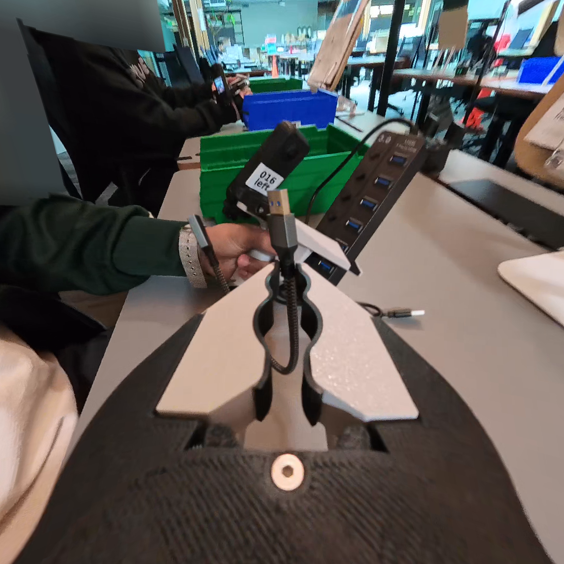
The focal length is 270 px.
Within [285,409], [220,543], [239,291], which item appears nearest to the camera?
[220,543]

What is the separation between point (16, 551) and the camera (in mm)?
203

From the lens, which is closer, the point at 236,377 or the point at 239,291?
the point at 236,377

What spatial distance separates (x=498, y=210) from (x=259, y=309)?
1.813 feet

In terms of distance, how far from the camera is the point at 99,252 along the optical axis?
1.059 ft

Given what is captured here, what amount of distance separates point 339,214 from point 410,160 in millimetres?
72

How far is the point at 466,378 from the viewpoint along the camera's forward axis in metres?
0.238

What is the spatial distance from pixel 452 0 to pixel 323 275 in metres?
2.925

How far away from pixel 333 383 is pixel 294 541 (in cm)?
3.4

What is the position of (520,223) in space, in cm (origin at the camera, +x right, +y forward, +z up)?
(39.0, 42.9, 9.5)

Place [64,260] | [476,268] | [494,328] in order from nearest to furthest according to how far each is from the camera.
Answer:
[494,328] < [64,260] < [476,268]

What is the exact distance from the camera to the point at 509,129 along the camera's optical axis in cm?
190.9

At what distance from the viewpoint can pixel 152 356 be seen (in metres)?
0.079

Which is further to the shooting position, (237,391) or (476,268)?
(476,268)

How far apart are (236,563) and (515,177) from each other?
78.1cm

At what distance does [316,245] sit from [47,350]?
0.397m

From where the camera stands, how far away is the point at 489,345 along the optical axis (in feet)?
0.859

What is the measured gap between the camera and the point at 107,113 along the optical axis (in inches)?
33.65

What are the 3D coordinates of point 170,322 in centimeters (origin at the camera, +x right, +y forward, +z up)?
(-12.9, 31.3, -4.8)

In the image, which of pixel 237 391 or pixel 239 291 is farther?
pixel 239 291

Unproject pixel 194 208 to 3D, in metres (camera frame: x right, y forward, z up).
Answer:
(-0.173, 0.542, 0.145)

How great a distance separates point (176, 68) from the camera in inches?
110.35

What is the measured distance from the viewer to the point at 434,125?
63.5 centimetres
